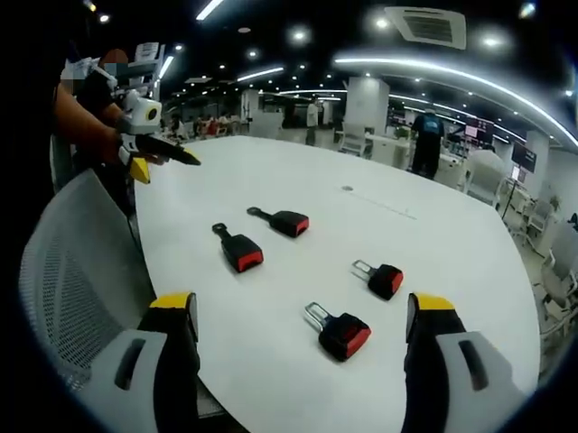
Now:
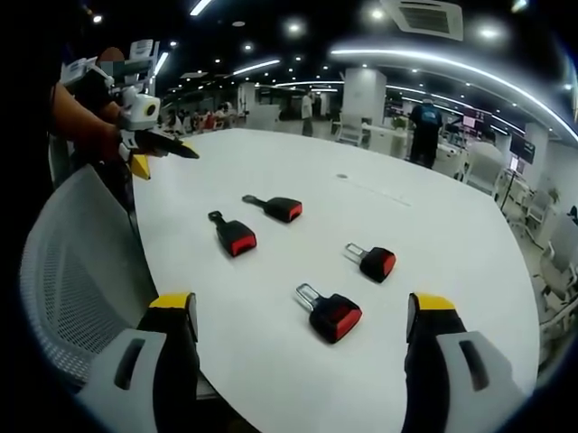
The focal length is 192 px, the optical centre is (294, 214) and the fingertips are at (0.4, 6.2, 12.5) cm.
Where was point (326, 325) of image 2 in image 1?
[336, 345]
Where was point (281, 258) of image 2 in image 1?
[288, 275]
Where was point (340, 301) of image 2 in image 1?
[349, 321]
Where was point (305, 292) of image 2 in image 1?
[314, 311]
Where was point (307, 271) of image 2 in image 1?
[315, 289]
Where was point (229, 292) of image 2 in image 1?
[236, 309]
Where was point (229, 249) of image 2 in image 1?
[235, 264]
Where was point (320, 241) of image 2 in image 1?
[327, 257]
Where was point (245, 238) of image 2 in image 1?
[251, 254]
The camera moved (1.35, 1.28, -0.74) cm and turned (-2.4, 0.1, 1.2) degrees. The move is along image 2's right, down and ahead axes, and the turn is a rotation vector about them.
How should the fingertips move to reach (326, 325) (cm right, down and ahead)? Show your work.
In image 1: (336, 345)
Lens distortion: too large to triangulate
Depth by eye: about 18.5 cm
Right of the camera: about 3.6 cm
Down from the camera: about 12.5 cm
From the fingertips = (right, down, depth) - fingertips = (3.6, 12.5, 18.5) - (0.4, 6.2, 12.5) = (3.2, 6.3, 6.0) cm
Would closing now pinch that exact spot? no
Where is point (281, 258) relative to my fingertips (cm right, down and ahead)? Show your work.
In image 1: (288, 275)
Lens distortion: small
With the camera's turn undone = (288, 275) rotated by (2.4, -0.1, -1.2) degrees = (289, 266)
Parallax in x = 289 - 281 = 8 px, too small to triangulate
Depth by eye: about 30.8 cm
Right of the camera: about -2.2 cm
Down from the camera: about 7.3 cm
From the fingertips = (right, down, depth) - fingertips = (-2.2, 7.3, 30.8) - (0.4, 6.2, 12.5) = (-2.6, 1.1, 18.3) cm
Would closing now pinch that exact spot? no
